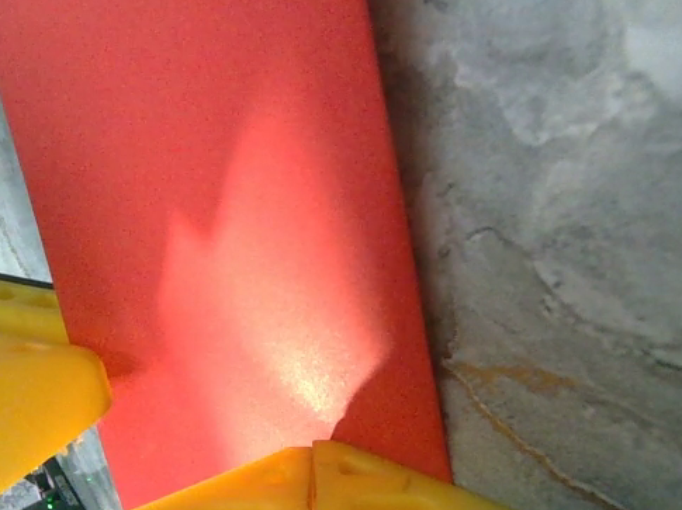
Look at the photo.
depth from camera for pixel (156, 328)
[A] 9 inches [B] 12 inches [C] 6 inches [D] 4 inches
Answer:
[D]
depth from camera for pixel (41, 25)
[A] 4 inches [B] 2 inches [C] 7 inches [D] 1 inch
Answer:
[A]
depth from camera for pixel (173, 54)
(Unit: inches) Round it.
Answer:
3 inches
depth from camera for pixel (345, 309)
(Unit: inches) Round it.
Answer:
3 inches
